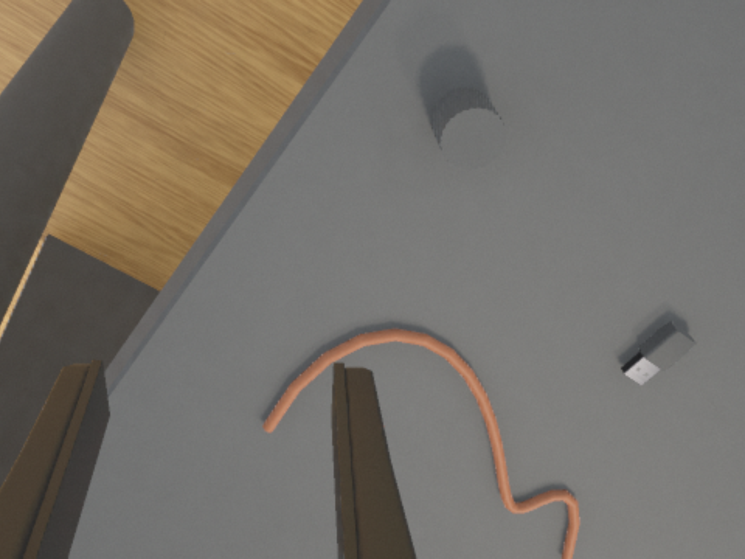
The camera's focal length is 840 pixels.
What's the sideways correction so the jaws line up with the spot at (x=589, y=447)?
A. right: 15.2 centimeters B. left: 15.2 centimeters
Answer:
A
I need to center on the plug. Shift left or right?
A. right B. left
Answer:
A
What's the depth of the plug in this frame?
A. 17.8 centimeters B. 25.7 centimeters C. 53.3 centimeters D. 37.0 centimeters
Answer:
D
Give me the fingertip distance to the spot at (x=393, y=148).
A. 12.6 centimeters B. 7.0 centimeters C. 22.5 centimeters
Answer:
C
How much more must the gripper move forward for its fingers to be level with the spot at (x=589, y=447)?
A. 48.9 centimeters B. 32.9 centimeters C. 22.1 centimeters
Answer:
C
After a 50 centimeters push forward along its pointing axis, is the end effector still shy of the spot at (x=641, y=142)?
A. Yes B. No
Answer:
B
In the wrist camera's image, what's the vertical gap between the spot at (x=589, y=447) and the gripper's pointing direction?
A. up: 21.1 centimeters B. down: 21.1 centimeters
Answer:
B
